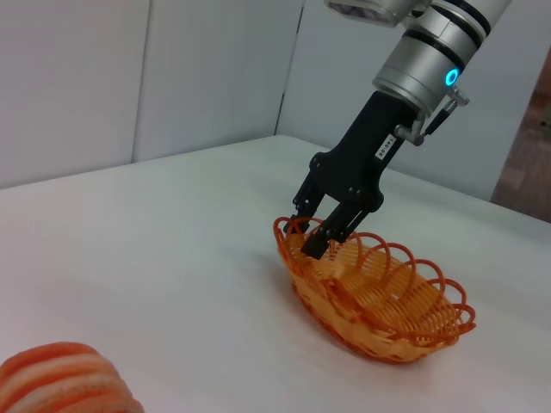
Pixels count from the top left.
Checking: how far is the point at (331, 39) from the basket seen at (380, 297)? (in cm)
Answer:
56.7 cm
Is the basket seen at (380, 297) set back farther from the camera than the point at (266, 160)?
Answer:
no
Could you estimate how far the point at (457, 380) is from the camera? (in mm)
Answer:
372 mm
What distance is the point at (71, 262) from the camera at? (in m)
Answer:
0.409 m
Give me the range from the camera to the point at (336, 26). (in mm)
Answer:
868 mm
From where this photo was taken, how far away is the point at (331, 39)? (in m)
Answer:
0.878 m
